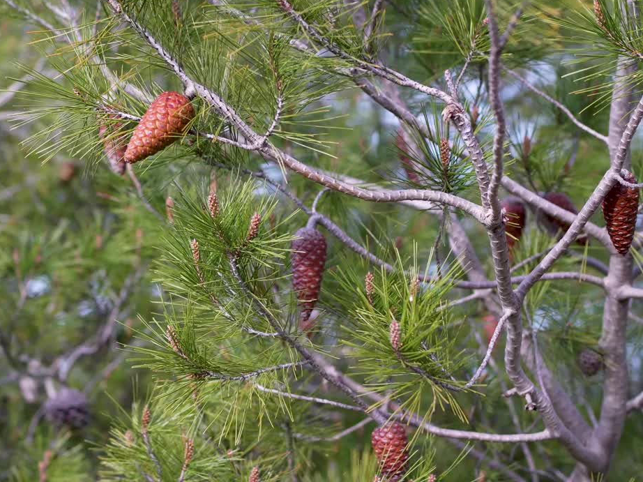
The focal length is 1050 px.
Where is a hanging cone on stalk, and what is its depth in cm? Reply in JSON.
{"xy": [308, 268], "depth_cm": 93.6}
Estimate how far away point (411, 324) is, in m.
0.84
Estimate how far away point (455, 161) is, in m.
0.91
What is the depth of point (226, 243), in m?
0.88
